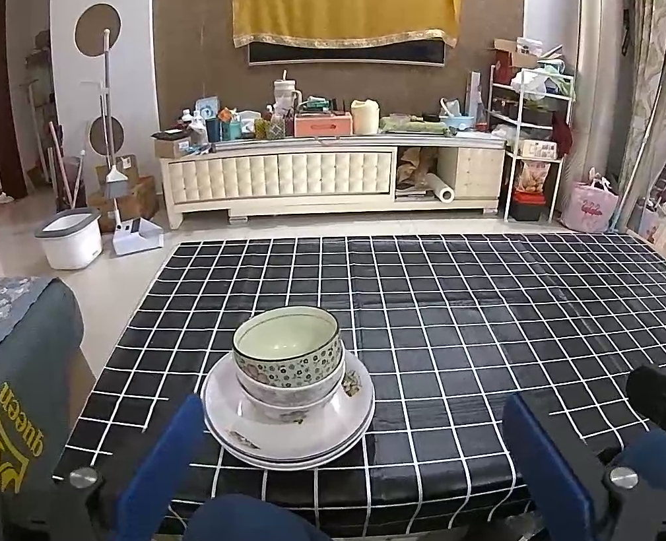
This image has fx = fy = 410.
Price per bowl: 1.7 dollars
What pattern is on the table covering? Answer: White grid lines on black
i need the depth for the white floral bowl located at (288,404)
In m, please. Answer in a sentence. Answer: The white floral bowl located at (288,404) sits 0.355 m from the camera.
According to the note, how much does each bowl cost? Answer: Each bowl costs 1.7 dollars.
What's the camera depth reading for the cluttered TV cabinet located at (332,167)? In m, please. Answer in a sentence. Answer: Relative to the camera, the cluttered TV cabinet located at (332,167) sits at a depth of 1.905 m.
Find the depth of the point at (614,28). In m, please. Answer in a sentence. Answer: The depth of the point at (614,28) is 1.505 m.
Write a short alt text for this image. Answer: Stacked dishes on a covered table in a cluttered living room.
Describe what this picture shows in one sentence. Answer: Bowls stacked on plates sit on a table with a checked cover in a living room, with a long, cluttered white cabinet against the far wall.
